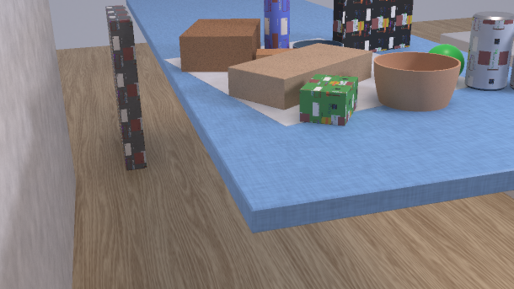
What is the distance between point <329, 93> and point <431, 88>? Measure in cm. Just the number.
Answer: 16.0
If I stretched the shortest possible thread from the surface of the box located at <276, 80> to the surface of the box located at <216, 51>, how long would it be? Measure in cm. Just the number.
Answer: 7.7
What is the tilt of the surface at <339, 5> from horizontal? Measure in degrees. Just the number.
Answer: 90
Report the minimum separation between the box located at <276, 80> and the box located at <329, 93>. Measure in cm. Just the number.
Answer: 1.5
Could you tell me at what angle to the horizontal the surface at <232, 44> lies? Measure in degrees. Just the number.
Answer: 90
